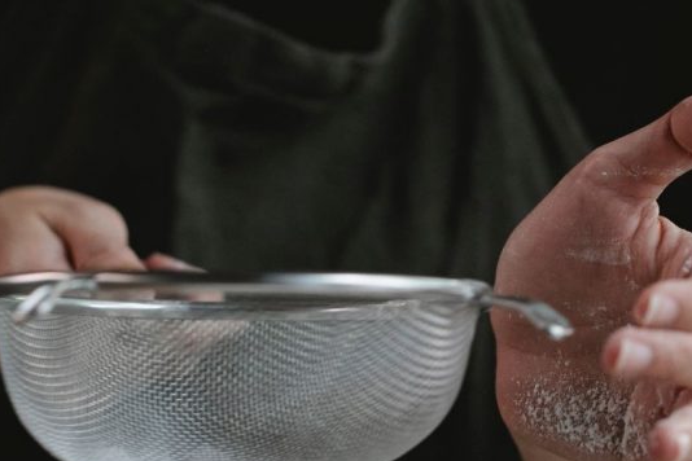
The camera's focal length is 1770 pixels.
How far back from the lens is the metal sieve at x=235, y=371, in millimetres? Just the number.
669
